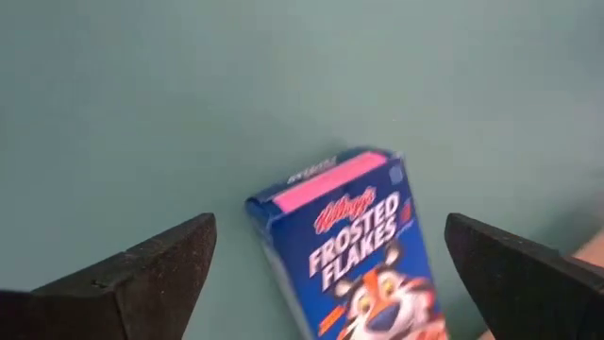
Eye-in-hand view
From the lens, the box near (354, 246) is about 13.6 centimetres away.
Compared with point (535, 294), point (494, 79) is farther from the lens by 15.4 centimetres.
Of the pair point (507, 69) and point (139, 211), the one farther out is point (507, 69).
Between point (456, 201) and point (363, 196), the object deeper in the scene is point (456, 201).
